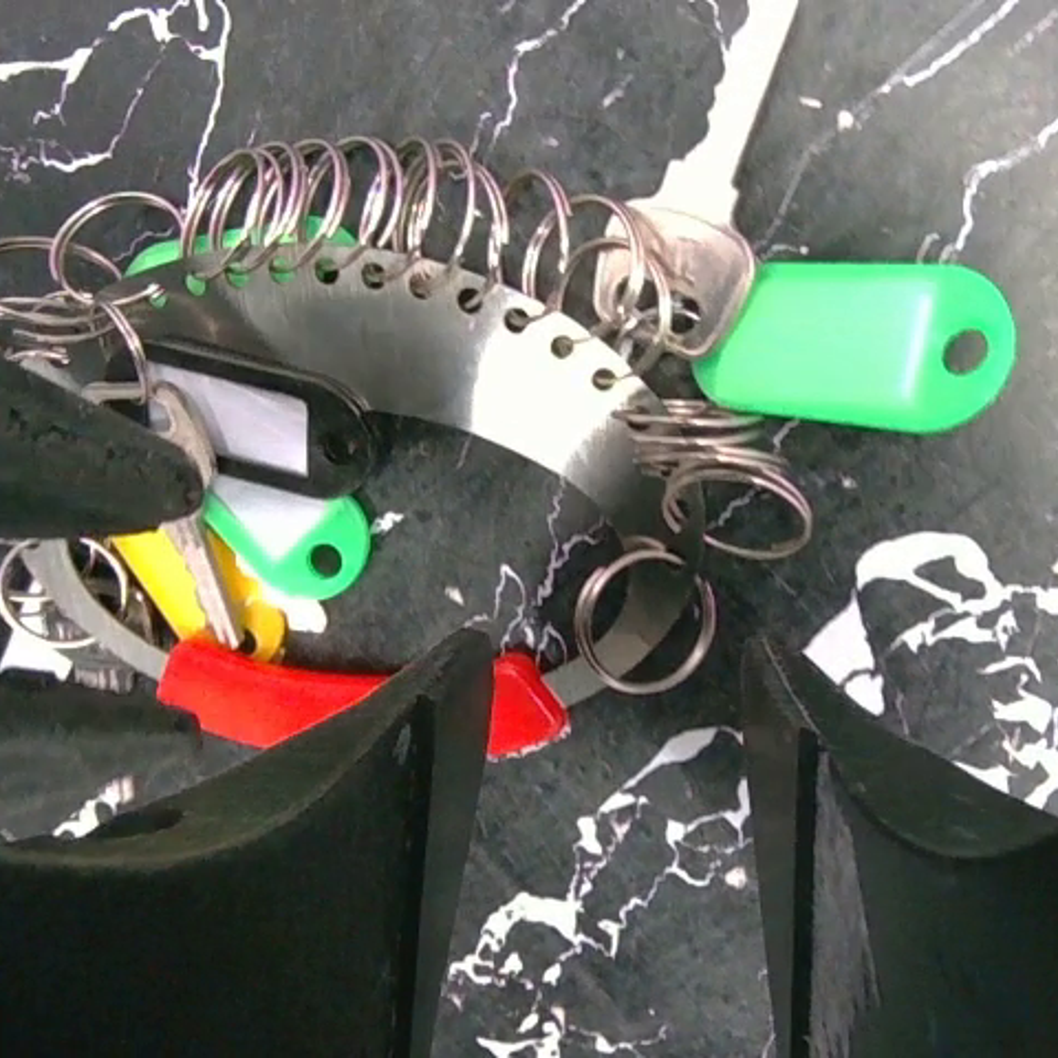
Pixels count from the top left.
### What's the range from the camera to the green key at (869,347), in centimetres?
12.6 centimetres.

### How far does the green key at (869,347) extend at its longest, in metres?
0.040 metres.

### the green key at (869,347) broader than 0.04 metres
No.

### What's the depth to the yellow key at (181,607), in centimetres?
18.0 centimetres.

